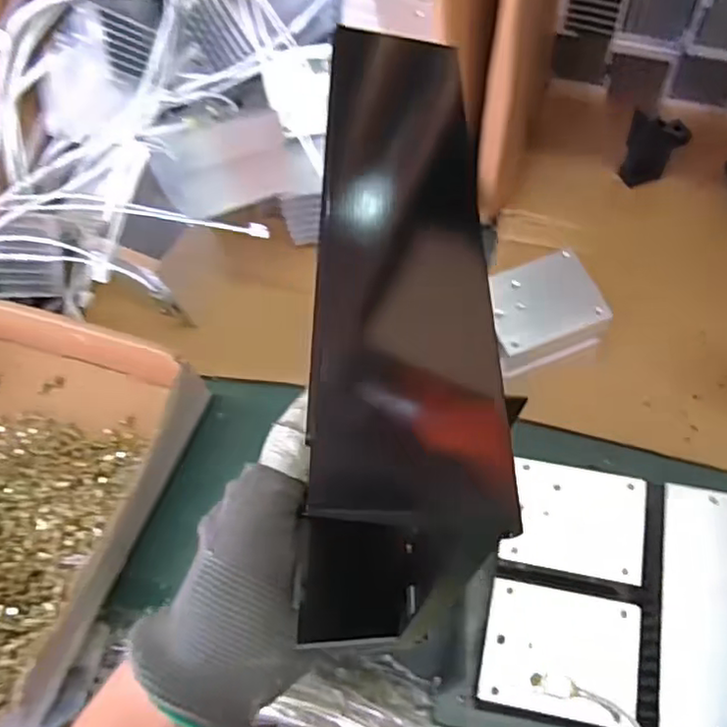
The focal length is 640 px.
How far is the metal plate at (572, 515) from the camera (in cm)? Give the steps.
Edges: (499, 547), (642, 573)
Actual size: about 7.5 cm
Apparent size = sqrt((642 - 499)^2 + (573 - 547)^2) = 145 px
Distance = focal length * actual size / apparent size = 640 * 7.5 / 145 = 33.1 cm
